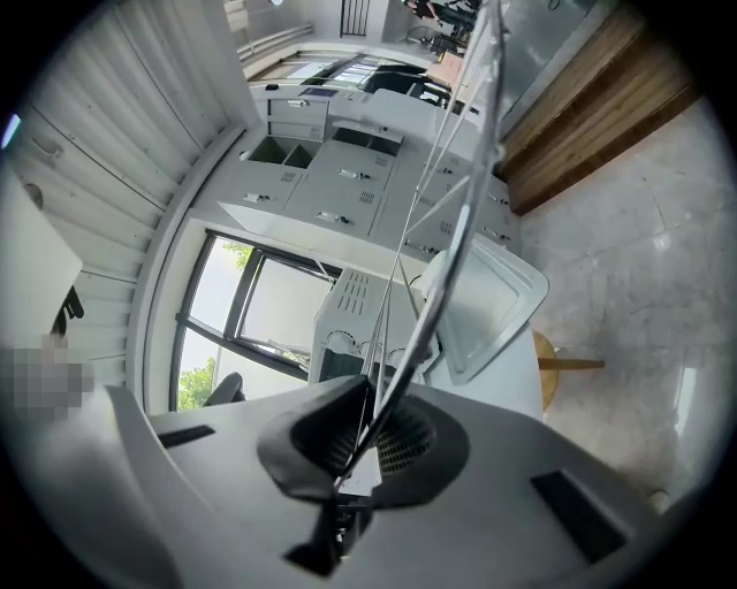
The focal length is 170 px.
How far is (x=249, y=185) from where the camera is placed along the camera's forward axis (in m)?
0.758

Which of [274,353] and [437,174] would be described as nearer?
[437,174]

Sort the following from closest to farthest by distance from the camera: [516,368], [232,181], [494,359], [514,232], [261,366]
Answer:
[516,368] < [494,359] < [232,181] < [514,232] < [261,366]

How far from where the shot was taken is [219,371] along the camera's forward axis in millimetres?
1253

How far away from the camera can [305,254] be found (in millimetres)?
1328

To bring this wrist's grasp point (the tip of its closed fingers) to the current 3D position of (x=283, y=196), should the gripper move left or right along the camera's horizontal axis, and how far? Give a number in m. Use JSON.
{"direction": "left", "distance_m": 0.421}

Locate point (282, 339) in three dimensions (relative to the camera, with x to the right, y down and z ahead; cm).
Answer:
(-79.6, 45.0, 150.2)

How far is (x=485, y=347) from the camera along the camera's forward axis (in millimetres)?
245

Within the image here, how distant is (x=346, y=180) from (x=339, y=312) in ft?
2.594

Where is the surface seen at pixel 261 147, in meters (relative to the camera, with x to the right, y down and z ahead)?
(-0.682, -0.933, 0.822)

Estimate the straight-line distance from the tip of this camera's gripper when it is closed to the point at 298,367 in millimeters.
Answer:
1436

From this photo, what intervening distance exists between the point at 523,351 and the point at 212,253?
2241mm

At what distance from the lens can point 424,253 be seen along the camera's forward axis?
2.651 feet

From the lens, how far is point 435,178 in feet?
2.881

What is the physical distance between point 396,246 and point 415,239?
0.341 ft

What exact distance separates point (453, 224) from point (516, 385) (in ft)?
2.863

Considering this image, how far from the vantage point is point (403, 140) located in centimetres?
90.1

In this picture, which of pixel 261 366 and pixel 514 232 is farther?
pixel 261 366

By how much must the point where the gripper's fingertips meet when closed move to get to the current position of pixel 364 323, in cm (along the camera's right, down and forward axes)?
(0.1, 0.9, 22.9)

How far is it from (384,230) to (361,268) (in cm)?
48.1

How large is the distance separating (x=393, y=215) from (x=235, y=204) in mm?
841

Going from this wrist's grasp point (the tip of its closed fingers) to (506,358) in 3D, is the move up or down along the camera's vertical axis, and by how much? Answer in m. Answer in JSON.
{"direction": "down", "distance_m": 0.042}

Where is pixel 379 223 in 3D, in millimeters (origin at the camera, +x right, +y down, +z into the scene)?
(56, -329, 802)

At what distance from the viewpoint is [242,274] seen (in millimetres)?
1356

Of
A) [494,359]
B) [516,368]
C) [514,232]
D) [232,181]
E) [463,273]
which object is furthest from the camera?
[514,232]

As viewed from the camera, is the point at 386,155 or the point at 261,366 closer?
the point at 386,155

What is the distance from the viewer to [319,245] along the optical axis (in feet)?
3.368
